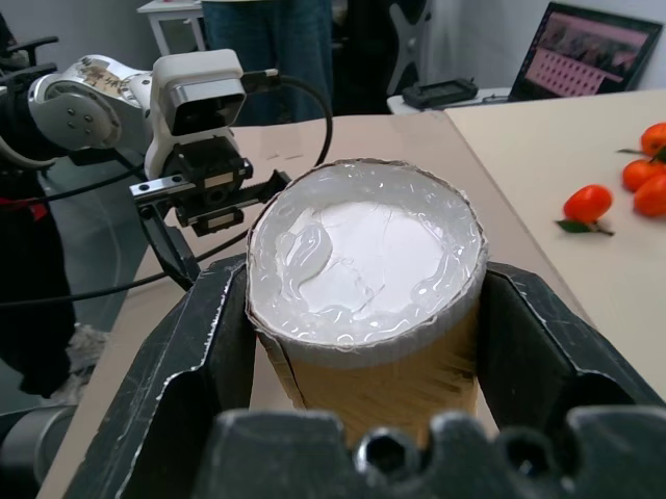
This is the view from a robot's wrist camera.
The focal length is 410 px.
How far apart, point to point, are the surface at (532, 281) and the surface at (331, 182)?
[A] 10.9 cm
[B] 5.2 cm
Answer:
B
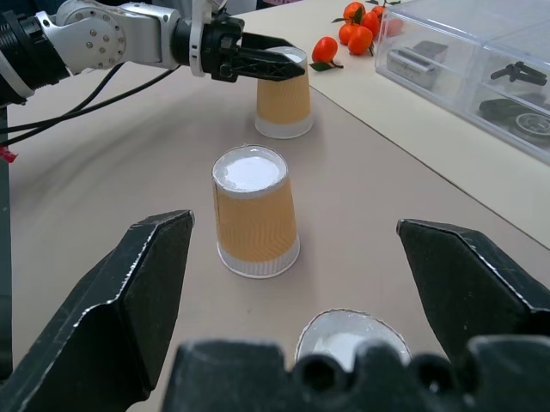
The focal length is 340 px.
How far apart, point to point, are the surface at (533, 242) and the surface at (428, 97)?
[A] 25.1 cm
[B] 87.4 cm
[C] 46.8 cm
Answer:
A
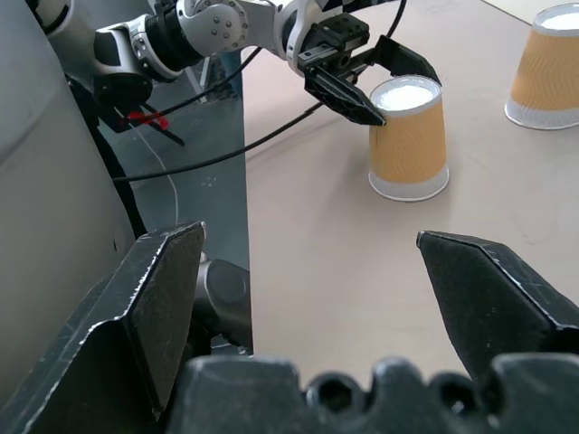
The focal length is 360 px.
How far apart, point to point, are the surface at (479, 324) and the surface at (251, 23)?
[A] 9.3 cm
[B] 63.8 cm
[C] 33.6 cm
[D] 17.7 cm
Answer:
C
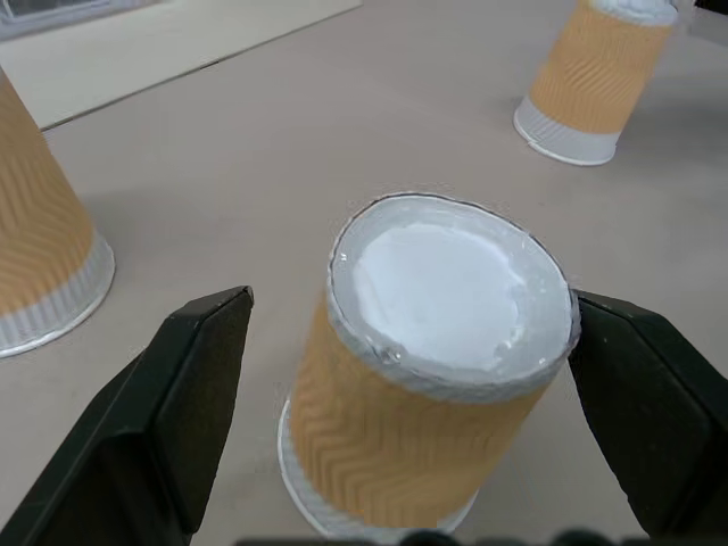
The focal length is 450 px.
How far apart, point to point, are the surface at (221, 280) and the surface at (551, 282)?
[A] 20.9 cm
[B] 13.8 cm
Answer:
B
